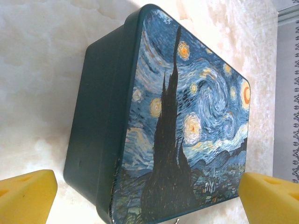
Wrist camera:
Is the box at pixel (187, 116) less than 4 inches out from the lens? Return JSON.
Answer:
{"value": false}
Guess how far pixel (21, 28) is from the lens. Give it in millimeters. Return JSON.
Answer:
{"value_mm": 126}
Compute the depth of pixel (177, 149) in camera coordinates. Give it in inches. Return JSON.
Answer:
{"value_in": 4.9}
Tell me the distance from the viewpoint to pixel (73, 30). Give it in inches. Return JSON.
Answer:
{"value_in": 5.9}
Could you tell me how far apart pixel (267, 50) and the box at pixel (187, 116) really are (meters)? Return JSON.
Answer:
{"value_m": 0.536}
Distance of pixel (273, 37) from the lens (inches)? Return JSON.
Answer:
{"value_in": 22.0}
